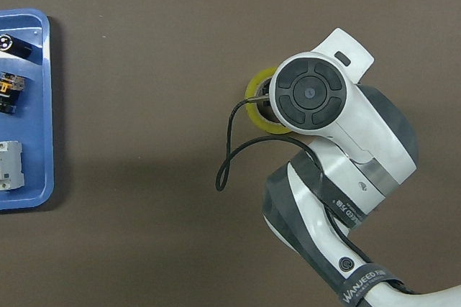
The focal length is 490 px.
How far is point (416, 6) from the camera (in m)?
0.873
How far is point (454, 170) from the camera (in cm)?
84.1
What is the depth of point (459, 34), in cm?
87.0
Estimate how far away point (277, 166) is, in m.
0.840
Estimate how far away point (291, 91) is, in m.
0.465
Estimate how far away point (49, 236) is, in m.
0.815
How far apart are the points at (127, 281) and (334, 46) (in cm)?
53.7
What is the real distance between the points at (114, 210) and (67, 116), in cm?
18.0
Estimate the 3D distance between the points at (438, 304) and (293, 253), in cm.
46.1
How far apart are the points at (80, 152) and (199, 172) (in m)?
0.207
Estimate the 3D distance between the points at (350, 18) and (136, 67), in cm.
38.6
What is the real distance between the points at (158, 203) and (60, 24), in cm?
35.6
